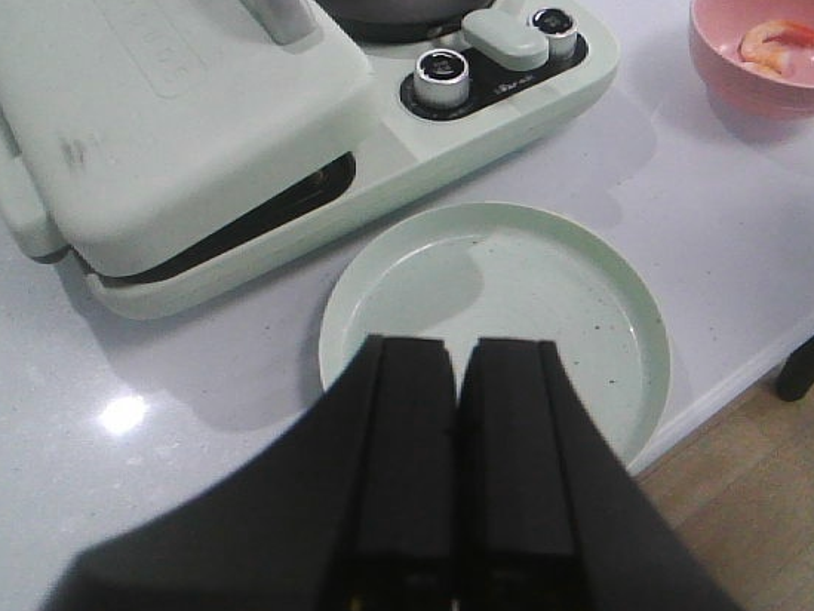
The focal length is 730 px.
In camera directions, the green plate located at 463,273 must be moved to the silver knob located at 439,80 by 1.4 centimeters left, 11.2 centimeters up and 0.8 centimeters back.
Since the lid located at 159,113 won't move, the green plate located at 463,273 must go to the left in the image to meet it.
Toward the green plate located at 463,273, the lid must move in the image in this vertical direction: down.
